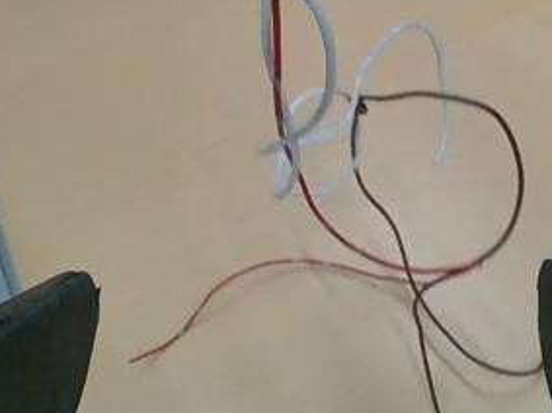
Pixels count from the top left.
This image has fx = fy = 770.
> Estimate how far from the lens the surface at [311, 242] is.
37.2 centimeters.
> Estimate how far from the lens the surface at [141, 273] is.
38.8 centimeters.
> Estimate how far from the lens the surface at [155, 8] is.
46.6 centimeters.
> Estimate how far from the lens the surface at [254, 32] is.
43.9 centimeters.
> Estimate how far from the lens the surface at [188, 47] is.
44.6 centimeters.
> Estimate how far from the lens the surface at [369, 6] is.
42.8 centimeters.
